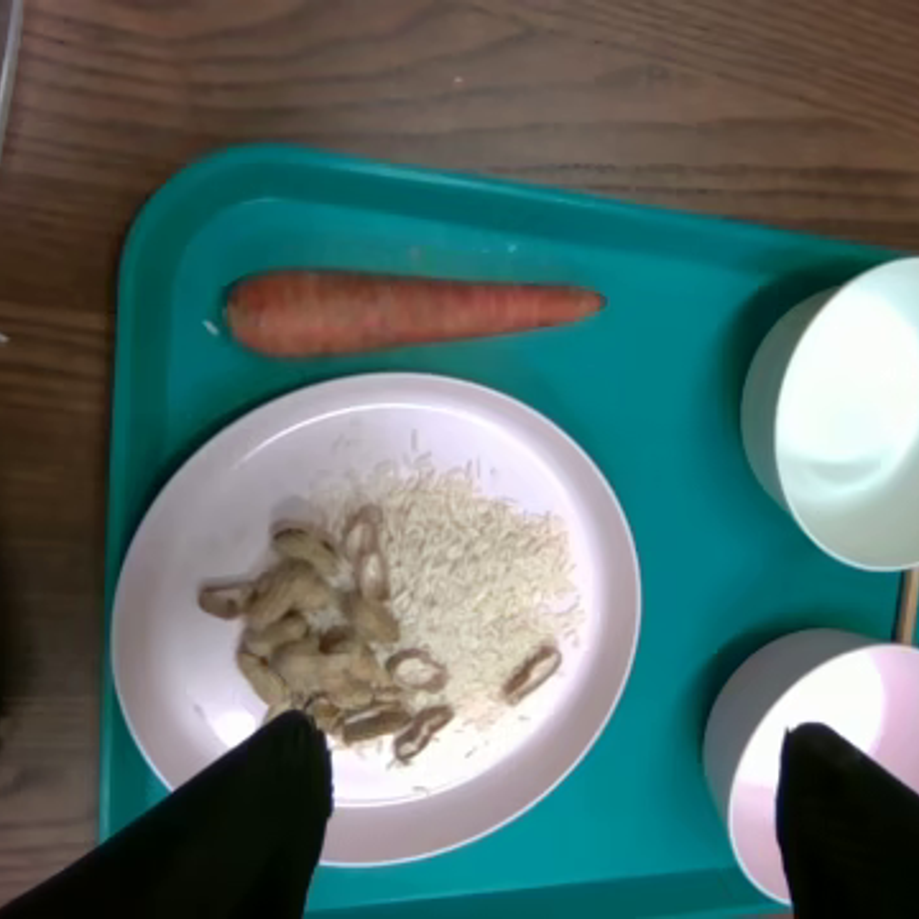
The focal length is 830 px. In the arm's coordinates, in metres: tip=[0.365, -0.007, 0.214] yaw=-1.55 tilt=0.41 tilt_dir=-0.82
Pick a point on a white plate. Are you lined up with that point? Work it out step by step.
White plate: pixel (353, 422)
Where the gripper would land: (368, 449)
Error right in the picture ≈ -0.005 m
Error up in the picture ≈ 0.010 m
Picture right, in the arm's axes = (cos(yaw), sin(yaw)) = (cos(-1.55), sin(-1.55)) = (0.021, -1.000)
Picture up, in the arm's axes = (-sin(yaw), cos(yaw)) = (1.000, 0.021)
Move = error right × picture right + error up × picture up = -0.005 × (0.021, -1.000) + 0.010 × (1.000, 0.021) = (0.010, 0.005) m
Goal = tip + move = (0.365, -0.007) + (0.010, 0.005) = (0.375, -0.002) m
Length of the move = √(0.010² + 0.005²) = 0.011 m
Lined up (within 0.02 m)? 0.011 < 0.02, so yes
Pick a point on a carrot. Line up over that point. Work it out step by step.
Carrot: pixel (302, 315)
Where the gripper would land: (368, 449)
Error right in the picture ≈ -0.021 m
Error up in the picture ≈ 0.046 m
Picture right, in the arm's axes = (cos(yaw), sin(yaw)) = (cos(-1.55), sin(-1.55)) = (0.021, -1.000)
Picture up, in the arm's axes = (-sin(yaw), cos(yaw)) = (1.000, 0.021)
Move = error right × picture right + error up × picture up = -0.021 × (0.021, -1.000) + 0.046 × (1.000, 0.021) = (0.046, 0.022) m
Goal = tip + move = (0.365, -0.007) + (0.046, 0.022) = (0.411, 0.015) m
Length of the move = √(0.046² + 0.022²) = 0.051 m
Lined up before moving (within 0.02 m)? 0.051 ≥ 0.02, so no
